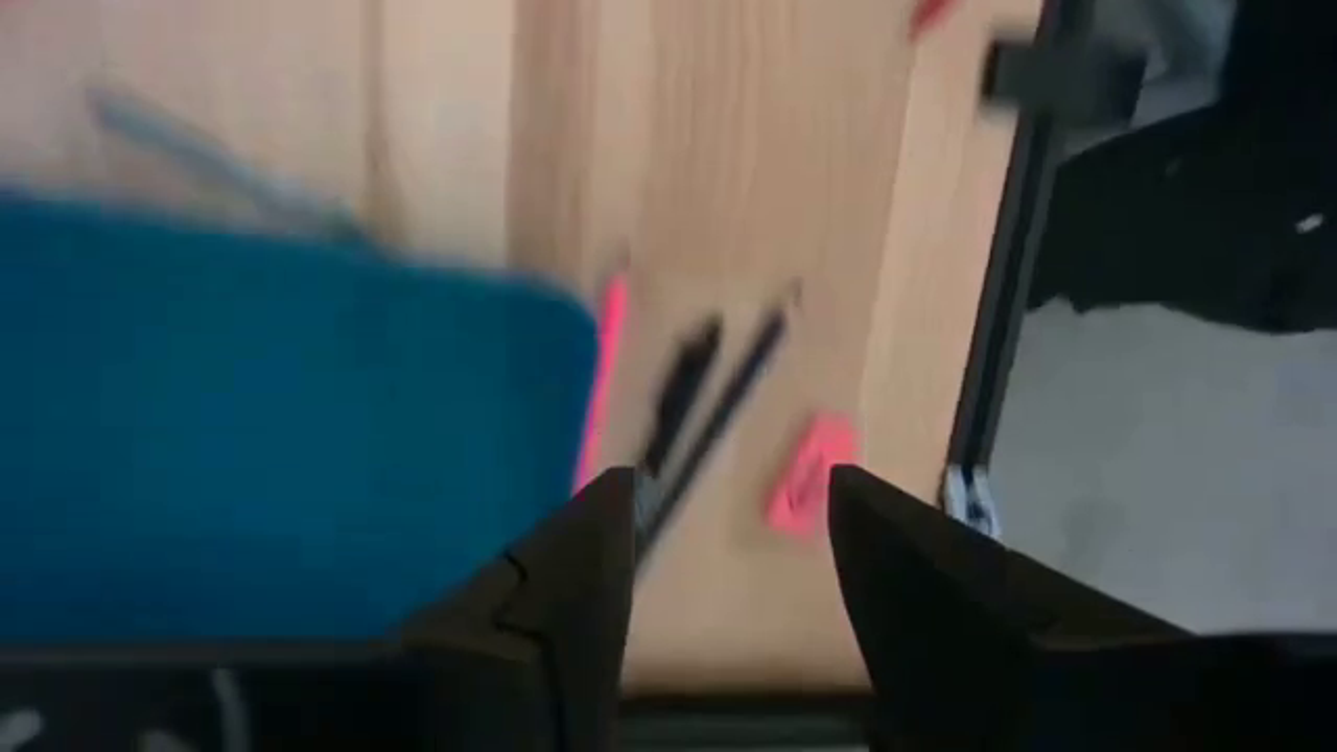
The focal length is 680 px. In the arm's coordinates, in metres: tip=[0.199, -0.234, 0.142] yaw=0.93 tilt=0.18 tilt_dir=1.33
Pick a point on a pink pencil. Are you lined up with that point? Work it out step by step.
Pink pencil: at (615, 293)
Where the gripper would land: (632, 324)
Gap right in the image ≈ -0.007 m
Gap up in the image ≈ 0.012 m
Image right, in the arm's axes = (cos(yaw), sin(yaw)) = (cos(0.93), sin(0.93)) = (0.598, 0.802)
Image up, in the arm's axes = (-sin(yaw), cos(yaw)) = (-0.802, 0.598)
Move = gap right · image right + gap up · image up = -0.007 · (0.598, 0.802) + 0.012 · (-0.802, 0.598) = (-0.014, 0.002) m
Goal = tip + move = (0.199, -0.234) + (-0.014, 0.002) = (0.185, -0.232) m
Length of the move = √((-0.014)² + 0.002²) = 0.014 m
Lined up (within 0.02 m)? 0.014 < 0.02, so yes
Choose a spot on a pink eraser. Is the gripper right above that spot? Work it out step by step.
Pink eraser: at (828, 448)
Where the gripper would land: (632, 324)
Gap right in the image ≈ 0.081 m
Gap up in the image ≈ -0.055 m
Image right, in the arm's axes = (cos(yaw), sin(yaw)) = (cos(0.93), sin(0.93)) = (0.598, 0.802)
Image up, in the arm's axes = (-sin(yaw), cos(yaw)) = (-0.802, 0.598)
Move = gap right · image right + gap up · image up = 0.081 · (0.598, 0.802) + (-0.055) · (-0.802, 0.598) = (0.093, 0.032) m
Goal = tip + move = (0.199, -0.234) + (0.093, 0.032) = (0.292, -0.202) m
Length of the move = √(0.093² + 0.032²) = 0.098 m
Lined up (within 0.02 m)? 0.098 ≥ 0.02, so no
